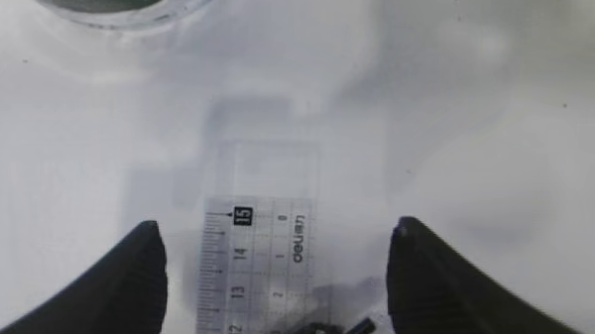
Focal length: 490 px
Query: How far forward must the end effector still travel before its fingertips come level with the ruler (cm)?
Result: 0.9
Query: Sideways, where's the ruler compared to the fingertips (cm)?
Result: left by 0.5
